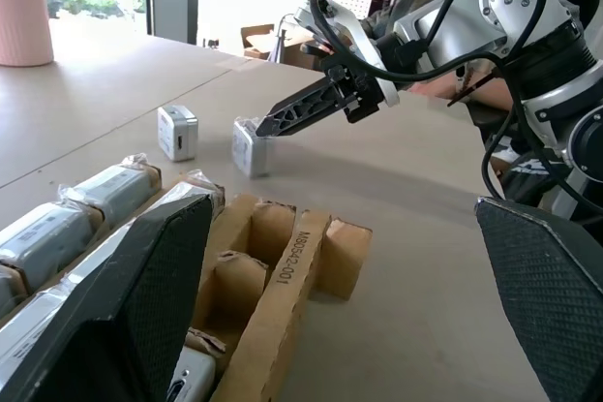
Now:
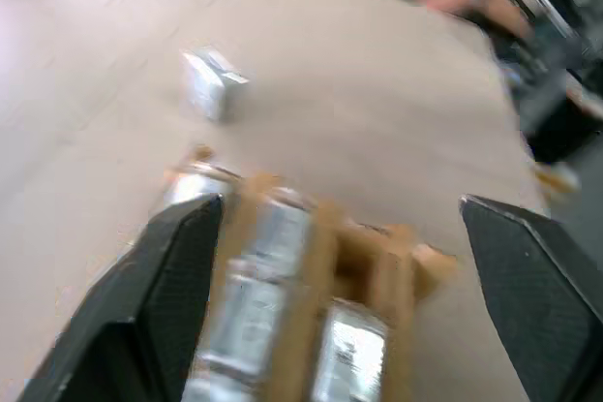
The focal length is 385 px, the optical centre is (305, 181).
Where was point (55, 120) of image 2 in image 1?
[40, 158]
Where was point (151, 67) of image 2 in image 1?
[136, 128]
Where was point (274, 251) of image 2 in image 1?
hidden
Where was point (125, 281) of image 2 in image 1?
on the gripper
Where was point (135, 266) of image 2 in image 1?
on the gripper
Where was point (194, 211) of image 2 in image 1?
on the gripper
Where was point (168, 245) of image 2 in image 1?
on the gripper
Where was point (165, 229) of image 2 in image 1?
on the gripper
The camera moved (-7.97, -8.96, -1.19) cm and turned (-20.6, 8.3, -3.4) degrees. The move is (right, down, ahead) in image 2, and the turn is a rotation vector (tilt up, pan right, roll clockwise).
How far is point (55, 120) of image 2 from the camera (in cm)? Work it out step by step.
Match in image 1: (40, 158)
Lens distortion: small
Corrected for the turn = (40, 158) rotated by (20.6, -8.3, 3.4) degrees = (-82, -27)
Shift in y = -27 − 120 = -147 px
Pixels from centre = -27 − 181 = -208 px
Depth = (focal length × move down − pixels from centre × move ahead) / shift = (385 × (-8.96) − (-208) × (-1.19)) / (-147) = (-3449.6 − 247.52) / (-147) = -3697.12 / (-147) = 25.2 cm
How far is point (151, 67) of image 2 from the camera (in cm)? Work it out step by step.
Match in image 1: (136, 128)
Lens distortion: small
Corrected for the turn = (136, 128) rotated by (20.6, -8.3, 3.4) degrees = (43, -55)
Shift in y = -55 − 67 = -122 px
Pixels from centre = -55 − 181 = -236 px
Depth = (focal length × move down − pixels from centre × move ahead) / shift = (385 × (-8.96) − (-236) × (-1.19)) / (-122) = (-3449.6 − 280.84) / (-122) = -3730.44 / (-122) = 30.6 cm
